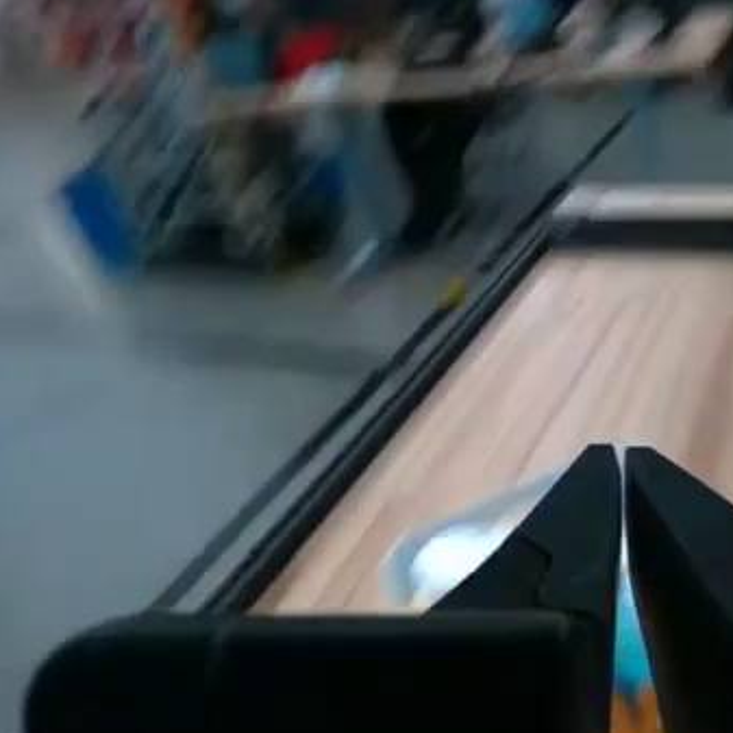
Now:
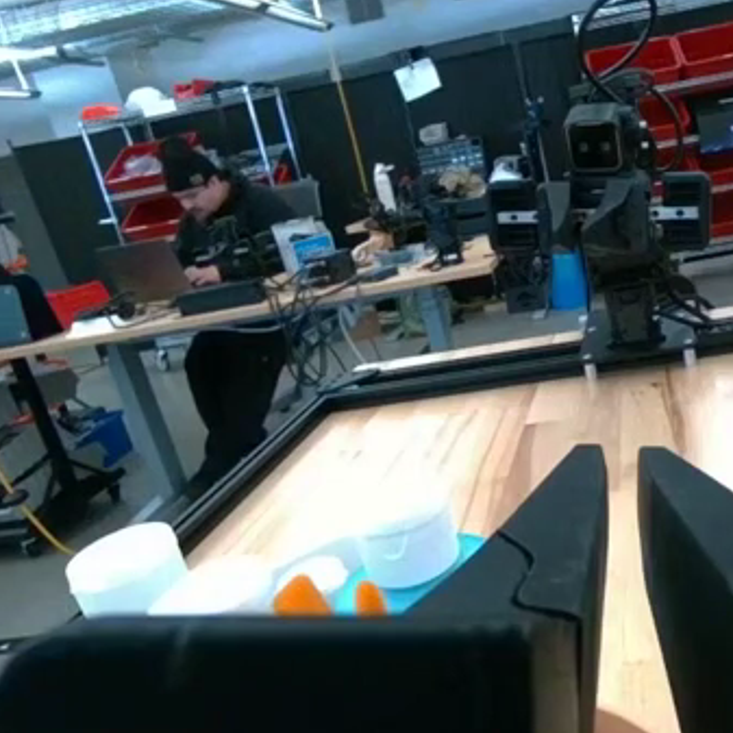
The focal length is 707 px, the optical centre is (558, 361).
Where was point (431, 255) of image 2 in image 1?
[647, 41]
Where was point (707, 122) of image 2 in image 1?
out of view
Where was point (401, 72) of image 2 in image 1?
out of view
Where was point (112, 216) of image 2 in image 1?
out of view
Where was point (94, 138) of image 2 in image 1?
out of view
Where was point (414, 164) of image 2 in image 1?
out of view
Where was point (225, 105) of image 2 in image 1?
out of view
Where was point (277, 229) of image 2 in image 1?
out of view
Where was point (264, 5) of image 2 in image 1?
out of view
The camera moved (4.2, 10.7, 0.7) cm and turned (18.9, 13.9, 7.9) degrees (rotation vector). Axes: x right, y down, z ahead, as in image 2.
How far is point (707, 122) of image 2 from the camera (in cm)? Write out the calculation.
Same point in image 1: out of view, so can't triangulate
Depth: about 404.0 cm
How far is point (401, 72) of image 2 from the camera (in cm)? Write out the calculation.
Same point in image 1: out of view, so can't triangulate
Depth: about 449.8 cm
